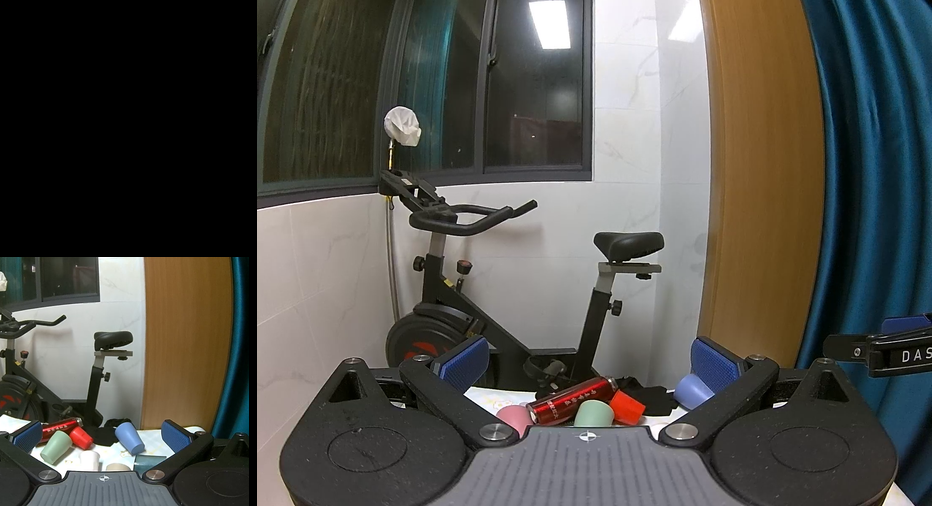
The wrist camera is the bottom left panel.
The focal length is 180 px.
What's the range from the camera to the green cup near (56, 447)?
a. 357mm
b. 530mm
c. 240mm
b.
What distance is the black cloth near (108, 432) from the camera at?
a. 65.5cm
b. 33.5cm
a.
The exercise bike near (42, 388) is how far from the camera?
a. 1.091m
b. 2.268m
a.
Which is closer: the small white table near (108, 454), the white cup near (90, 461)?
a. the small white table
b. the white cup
b.
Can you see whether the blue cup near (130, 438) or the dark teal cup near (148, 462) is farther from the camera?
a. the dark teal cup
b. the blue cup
b.
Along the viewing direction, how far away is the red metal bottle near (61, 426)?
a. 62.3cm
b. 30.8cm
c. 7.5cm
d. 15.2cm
a.
